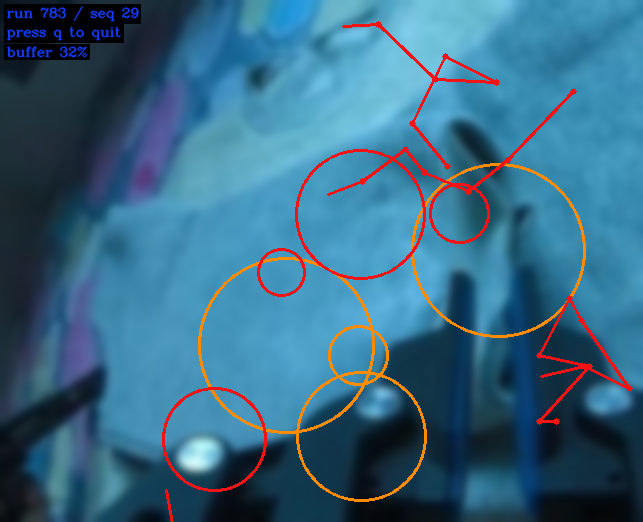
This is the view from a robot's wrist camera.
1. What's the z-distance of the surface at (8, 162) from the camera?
approximately 1.262 m
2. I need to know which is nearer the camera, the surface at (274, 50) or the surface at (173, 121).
the surface at (274, 50)
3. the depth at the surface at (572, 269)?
approximately 0.147 m
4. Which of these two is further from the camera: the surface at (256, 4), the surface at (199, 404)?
the surface at (256, 4)
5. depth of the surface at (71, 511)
approximately 0.497 m
